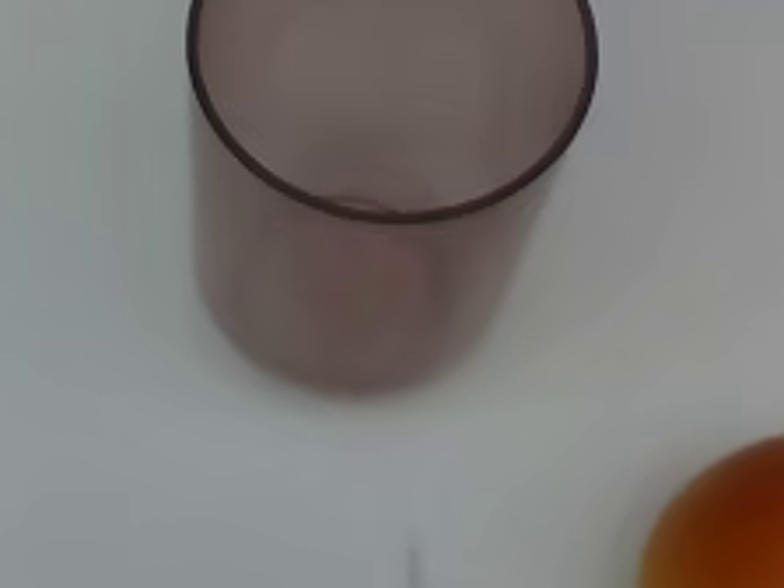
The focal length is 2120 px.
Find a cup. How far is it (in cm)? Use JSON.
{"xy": [393, 47], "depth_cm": 40.8}
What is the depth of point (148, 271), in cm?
45.5
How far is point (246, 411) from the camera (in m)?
0.440
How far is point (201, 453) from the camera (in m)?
0.436
